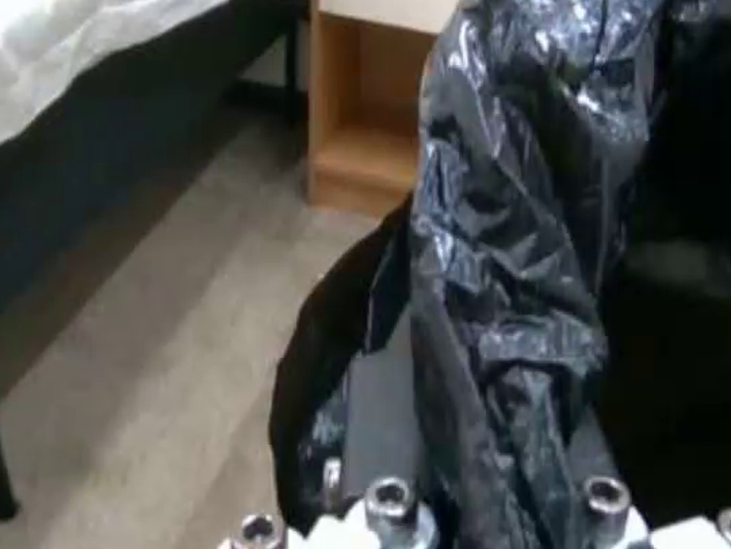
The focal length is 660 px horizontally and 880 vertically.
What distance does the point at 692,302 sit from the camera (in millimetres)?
185

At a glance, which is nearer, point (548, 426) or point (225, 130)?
point (548, 426)

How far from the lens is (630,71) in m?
0.119

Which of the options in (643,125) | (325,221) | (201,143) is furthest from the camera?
(201,143)

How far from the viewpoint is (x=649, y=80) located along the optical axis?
0.126 m

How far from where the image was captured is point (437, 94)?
123mm

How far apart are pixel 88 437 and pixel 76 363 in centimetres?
12.4

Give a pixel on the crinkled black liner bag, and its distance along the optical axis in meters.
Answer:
(516,307), 0.107 meters

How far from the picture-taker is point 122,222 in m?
1.187

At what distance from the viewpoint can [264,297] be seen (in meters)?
1.063

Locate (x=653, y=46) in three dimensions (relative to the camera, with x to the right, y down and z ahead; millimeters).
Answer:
(55, -32, 126)

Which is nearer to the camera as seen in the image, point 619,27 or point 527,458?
point 527,458

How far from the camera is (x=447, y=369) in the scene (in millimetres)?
100

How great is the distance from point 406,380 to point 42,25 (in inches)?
22.60

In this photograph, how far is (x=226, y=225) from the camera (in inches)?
47.55

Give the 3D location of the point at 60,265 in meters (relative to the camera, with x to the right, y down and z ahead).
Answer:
(-0.488, -0.010, 1.086)

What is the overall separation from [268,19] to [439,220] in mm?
1194
